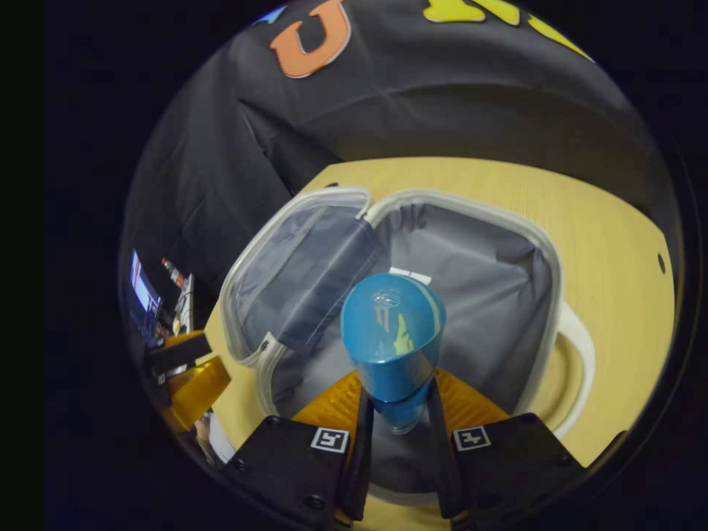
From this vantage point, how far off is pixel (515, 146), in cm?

approx. 41.3 cm

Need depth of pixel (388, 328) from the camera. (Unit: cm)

approx. 7.6 cm

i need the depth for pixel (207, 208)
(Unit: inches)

approx. 29.5 in

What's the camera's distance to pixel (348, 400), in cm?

approx. 10.1 cm

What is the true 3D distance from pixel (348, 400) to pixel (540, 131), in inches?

approx. 24.8 in

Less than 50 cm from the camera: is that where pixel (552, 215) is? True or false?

true

